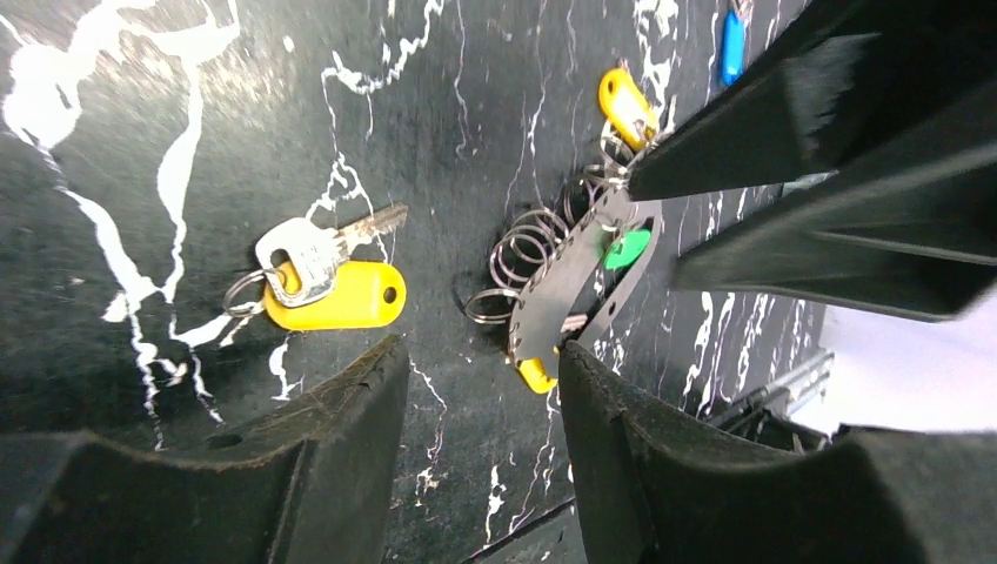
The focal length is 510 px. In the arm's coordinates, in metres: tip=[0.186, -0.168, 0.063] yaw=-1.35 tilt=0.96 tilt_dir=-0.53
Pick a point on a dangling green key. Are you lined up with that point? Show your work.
Dangling green key: at (628, 247)
Spot straight below the gripper: (396, 316)
Gap right in the picture ≈ 0.139 m
Gap up in the picture ≈ 0.011 m
Picture right, in the arm's axes = (cos(yaw), sin(yaw)) = (cos(-1.35), sin(-1.35)) = (0.219, -0.976)
Picture up, in the arm's axes = (-sin(yaw), cos(yaw)) = (0.976, 0.219)
Move = gap right × picture right + gap up × picture up = 0.139 × (0.219, -0.976) + 0.011 × (0.976, 0.219) = (0.041, -0.133) m
Goal = tip + move = (0.186, -0.168) + (0.041, -0.133) = (0.227, -0.301) m
Length of the move = √(0.041² + (-0.133)²) = 0.139 m
Lined up (within 0.02 m)? 0.139 ≥ 0.02, so no
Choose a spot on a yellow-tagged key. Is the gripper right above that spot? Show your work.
Yellow-tagged key: at (624, 105)
Spot straight below the gripper: (396, 316)
Gap right in the picture ≈ 0.136 m
Gap up in the picture ≈ 0.081 m
Picture right, in the arm's axes = (cos(yaw), sin(yaw)) = (cos(-1.35), sin(-1.35)) = (0.219, -0.976)
Picture up, in the arm's axes = (-sin(yaw), cos(yaw)) = (0.976, 0.219)
Move = gap right × picture right + gap up × picture up = 0.136 × (0.219, -0.976) + 0.081 × (0.976, 0.219) = (0.109, -0.115) m
Goal = tip + move = (0.186, -0.168) + (0.109, -0.115) = (0.295, -0.283) m
Length of the move = √(0.109² + (-0.115)²) = 0.158 m
Lined up (within 0.02 m)? 0.158 ≥ 0.02, so no
